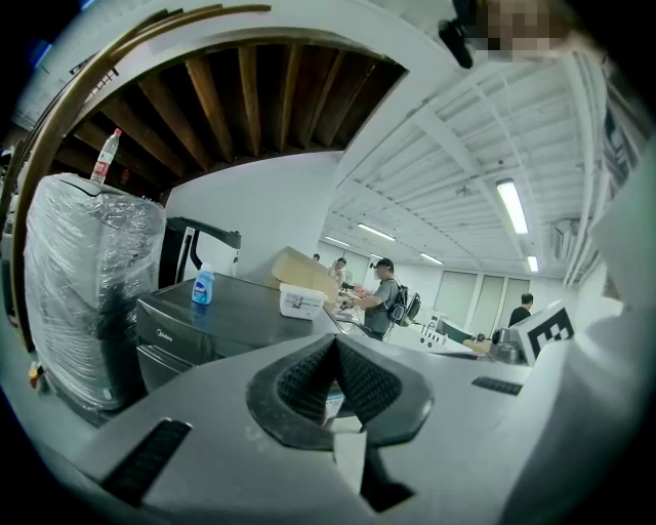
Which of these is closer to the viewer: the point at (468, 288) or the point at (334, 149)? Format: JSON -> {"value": "point at (334, 149)"}
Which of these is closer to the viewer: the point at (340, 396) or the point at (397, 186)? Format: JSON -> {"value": "point at (340, 396)"}
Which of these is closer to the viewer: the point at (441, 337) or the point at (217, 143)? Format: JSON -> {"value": "point at (217, 143)"}
